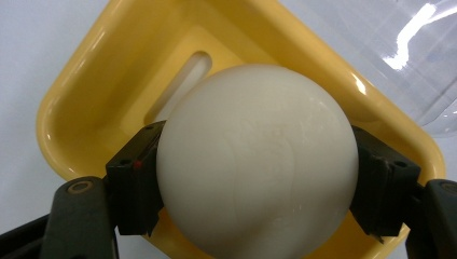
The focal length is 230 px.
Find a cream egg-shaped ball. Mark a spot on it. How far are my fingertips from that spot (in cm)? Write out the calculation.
Where the fingertips would meet: at (248, 145), depth ≈ 11.4 cm
Cream egg-shaped ball: at (258, 163), depth ≈ 6.7 cm
Ahead = object depth - fingertip depth = 6.7 - 11.4 = -4.7 cm
Right of the fingertips ≈ -0.1 cm
Down from the fingertips ≈ 0.2 cm
Distance = sqrt(ahead^2 + right^2 + down^2) = sqrt((-4.7)^2 + (-0.1)^2 + 0.2^2) = 4.7 cm
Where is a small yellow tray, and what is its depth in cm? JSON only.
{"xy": [148, 33], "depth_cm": 9.3}
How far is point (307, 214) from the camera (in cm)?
7.0
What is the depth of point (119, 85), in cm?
9.9
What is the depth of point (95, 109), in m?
0.10
